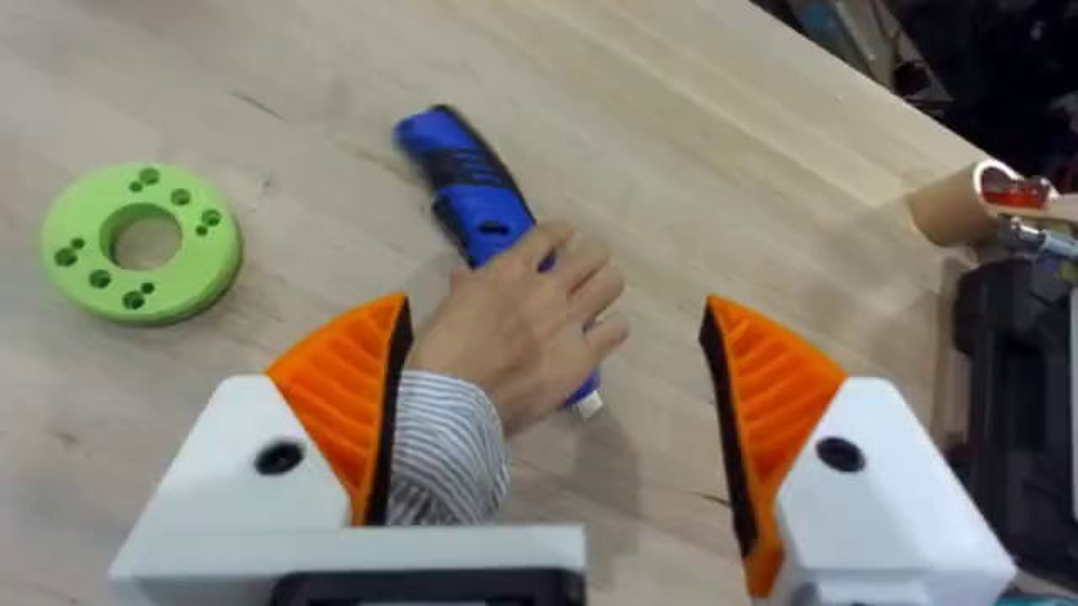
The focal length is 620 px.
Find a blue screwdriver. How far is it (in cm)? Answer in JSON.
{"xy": [464, 177], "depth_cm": 32.2}
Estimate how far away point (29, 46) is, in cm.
26.8
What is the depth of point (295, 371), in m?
0.146
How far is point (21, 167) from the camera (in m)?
0.280
